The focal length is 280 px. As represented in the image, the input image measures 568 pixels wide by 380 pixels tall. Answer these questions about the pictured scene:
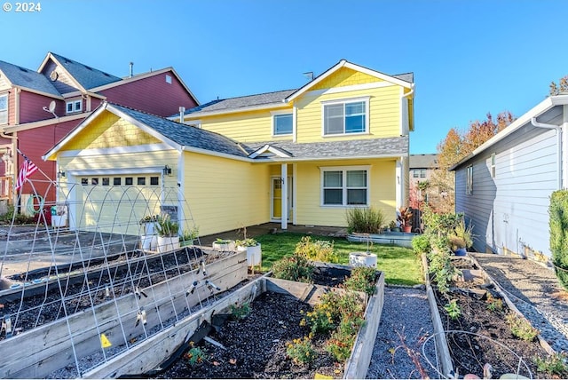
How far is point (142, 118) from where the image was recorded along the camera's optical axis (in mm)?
9469

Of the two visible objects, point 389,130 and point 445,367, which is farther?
point 389,130

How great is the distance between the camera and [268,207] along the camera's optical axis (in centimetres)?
1306

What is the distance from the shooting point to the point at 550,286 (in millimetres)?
4625

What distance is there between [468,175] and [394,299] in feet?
35.0

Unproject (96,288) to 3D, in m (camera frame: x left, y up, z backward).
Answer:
(2.64, -1.38, -3.97)

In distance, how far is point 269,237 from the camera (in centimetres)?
952

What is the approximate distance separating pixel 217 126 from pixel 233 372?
503 inches

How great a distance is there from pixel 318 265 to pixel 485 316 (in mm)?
2403

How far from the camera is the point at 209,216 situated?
31.2 ft

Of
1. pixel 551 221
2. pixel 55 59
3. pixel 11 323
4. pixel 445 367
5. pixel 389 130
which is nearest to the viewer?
pixel 445 367

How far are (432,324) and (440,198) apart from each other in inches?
806

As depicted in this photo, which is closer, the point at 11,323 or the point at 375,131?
the point at 11,323

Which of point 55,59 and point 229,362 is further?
point 55,59

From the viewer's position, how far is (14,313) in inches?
120

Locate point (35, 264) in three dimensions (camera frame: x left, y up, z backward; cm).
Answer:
(561, -167, -637)

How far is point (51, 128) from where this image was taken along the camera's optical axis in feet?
45.6

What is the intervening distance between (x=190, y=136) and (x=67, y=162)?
502 cm

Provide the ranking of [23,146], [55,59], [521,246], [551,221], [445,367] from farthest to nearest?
[55,59], [23,146], [521,246], [551,221], [445,367]

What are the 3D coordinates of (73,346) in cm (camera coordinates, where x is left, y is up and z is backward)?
(175, -130, -235)

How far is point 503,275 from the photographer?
17.6ft

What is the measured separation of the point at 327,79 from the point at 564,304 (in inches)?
387

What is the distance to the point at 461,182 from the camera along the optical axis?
14219 mm
